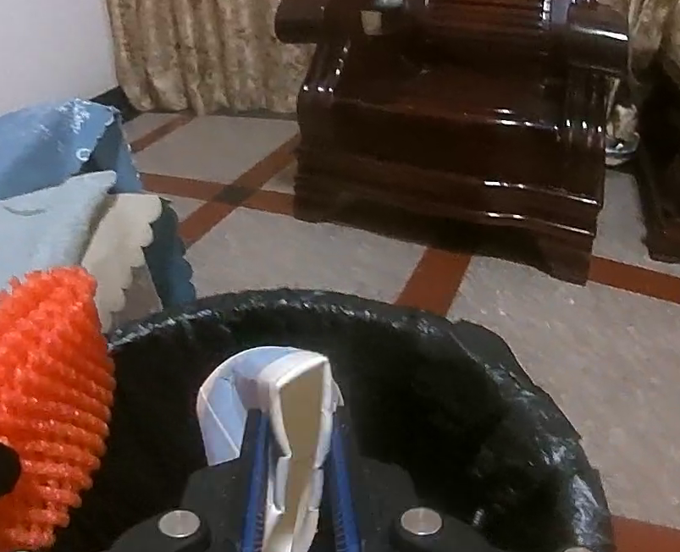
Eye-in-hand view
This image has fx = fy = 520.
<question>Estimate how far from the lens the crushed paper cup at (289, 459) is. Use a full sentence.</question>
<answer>The image puts the crushed paper cup at (289, 459) at a depth of 10.9 cm.</answer>
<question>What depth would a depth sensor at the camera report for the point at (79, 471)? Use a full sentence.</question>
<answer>The point at (79, 471) has a depth from the camera of 16.1 cm.</answer>
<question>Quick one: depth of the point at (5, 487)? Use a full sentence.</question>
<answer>The estimated depth of the point at (5, 487) from the camera is 12.6 cm.</answer>
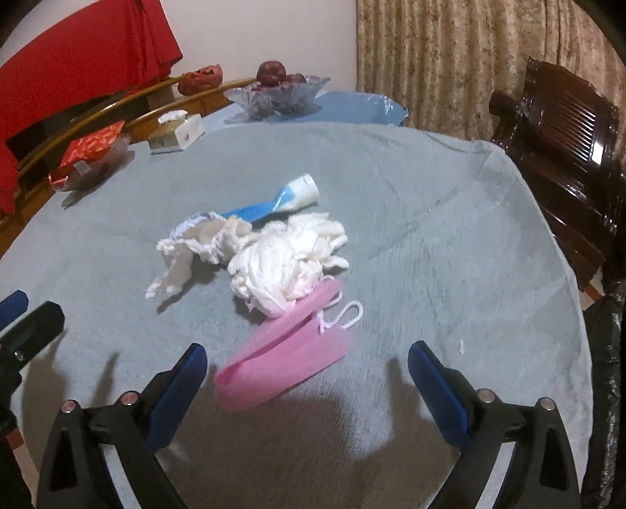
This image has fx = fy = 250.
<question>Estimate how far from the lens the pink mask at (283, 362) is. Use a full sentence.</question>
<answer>The image puts the pink mask at (283, 362) at a depth of 12.3 cm.</answer>
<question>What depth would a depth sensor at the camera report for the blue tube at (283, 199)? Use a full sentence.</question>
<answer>The blue tube at (283, 199) has a depth from the camera of 21.9 cm.</answer>
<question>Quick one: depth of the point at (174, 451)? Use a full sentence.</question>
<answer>The estimated depth of the point at (174, 451) from the camera is 9.3 cm.</answer>
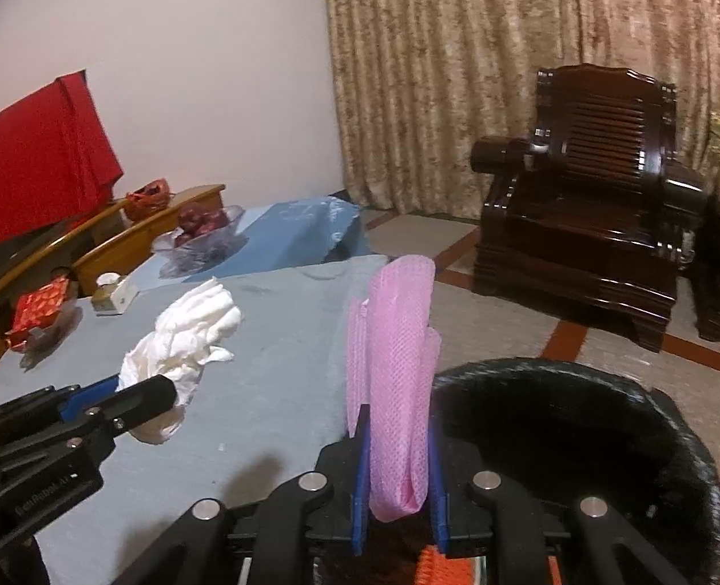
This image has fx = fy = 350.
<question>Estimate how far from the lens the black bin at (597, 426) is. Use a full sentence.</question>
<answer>The image puts the black bin at (597, 426) at a depth of 25.9 cm.</answer>
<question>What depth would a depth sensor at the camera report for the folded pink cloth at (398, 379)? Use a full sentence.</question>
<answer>The folded pink cloth at (398, 379) has a depth from the camera of 10.6 cm.</answer>
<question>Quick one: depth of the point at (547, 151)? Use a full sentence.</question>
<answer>The estimated depth of the point at (547, 151) from the camera is 139.9 cm.</answer>
